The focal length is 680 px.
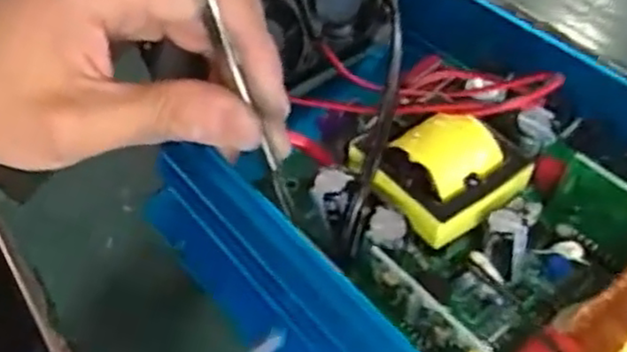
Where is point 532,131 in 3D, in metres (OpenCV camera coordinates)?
(0.075, -0.017, 0.256)

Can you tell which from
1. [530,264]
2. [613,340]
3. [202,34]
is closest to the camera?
[613,340]

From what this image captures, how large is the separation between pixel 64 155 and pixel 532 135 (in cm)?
16.2

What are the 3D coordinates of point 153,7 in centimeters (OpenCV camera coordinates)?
(-4.9, -5.2, 20.2)

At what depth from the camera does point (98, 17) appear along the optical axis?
0.200m

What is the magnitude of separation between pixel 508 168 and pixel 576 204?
26 mm

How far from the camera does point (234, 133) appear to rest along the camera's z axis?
21.5 centimetres

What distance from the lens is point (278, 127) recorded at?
221mm

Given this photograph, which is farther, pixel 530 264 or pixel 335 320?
pixel 530 264

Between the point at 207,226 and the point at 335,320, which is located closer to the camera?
the point at 335,320

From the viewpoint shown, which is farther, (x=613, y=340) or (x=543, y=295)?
(x=543, y=295)

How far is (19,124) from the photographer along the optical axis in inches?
8.26

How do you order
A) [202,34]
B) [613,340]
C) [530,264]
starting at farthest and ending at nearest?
[530,264]
[202,34]
[613,340]

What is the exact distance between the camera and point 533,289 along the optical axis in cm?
24.5

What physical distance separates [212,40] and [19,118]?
0.069 m

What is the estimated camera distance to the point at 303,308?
0.229 m

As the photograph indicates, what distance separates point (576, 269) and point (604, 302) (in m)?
0.044

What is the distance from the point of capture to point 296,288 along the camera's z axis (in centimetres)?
22.7

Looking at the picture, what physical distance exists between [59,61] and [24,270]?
100 mm

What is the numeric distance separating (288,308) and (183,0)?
0.108 meters

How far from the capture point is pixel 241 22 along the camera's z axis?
0.202 m

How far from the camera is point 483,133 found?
25.1 cm

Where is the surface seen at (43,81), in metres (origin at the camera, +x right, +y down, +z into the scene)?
(-0.087, -0.030, 0.207)
